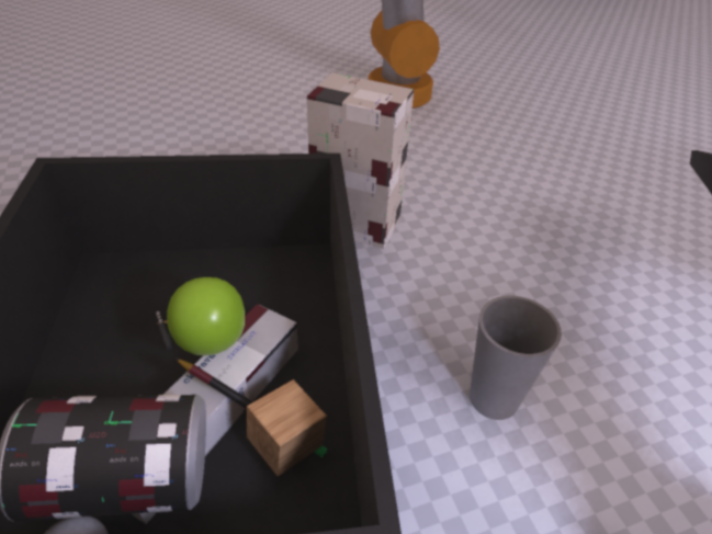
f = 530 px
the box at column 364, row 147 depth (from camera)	564 millimeters
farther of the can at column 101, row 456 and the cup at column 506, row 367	the cup
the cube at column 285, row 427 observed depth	396 millimeters
